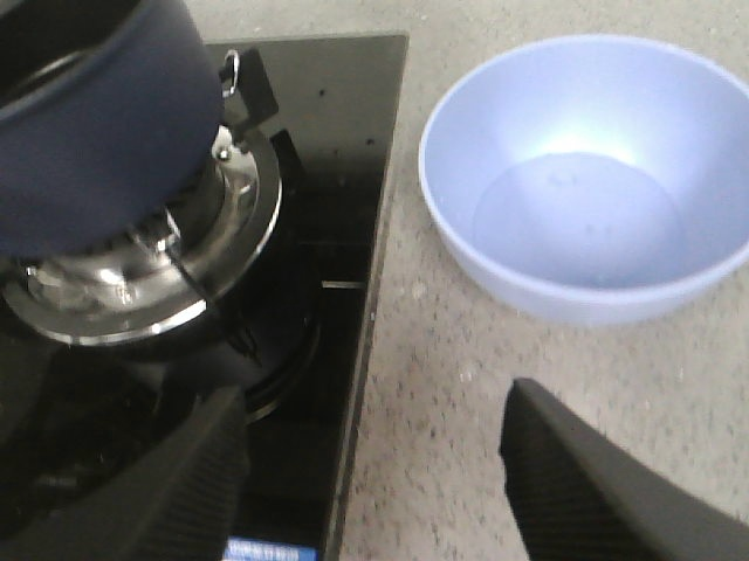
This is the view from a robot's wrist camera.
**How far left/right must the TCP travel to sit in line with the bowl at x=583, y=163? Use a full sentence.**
The sideways correction needed to align the end effector with the bowl is 117 mm right.

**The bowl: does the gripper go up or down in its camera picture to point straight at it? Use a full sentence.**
To point right at the bowl, the image-frame shift for the gripper is up.

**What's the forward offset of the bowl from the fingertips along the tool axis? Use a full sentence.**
Along the gripper's pointing direction, the bowl lies ahead of the fingertips by 224 mm.

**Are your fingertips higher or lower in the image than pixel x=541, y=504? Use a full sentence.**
The fingertips are higher in the image.

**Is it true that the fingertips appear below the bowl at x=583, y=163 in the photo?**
Yes.

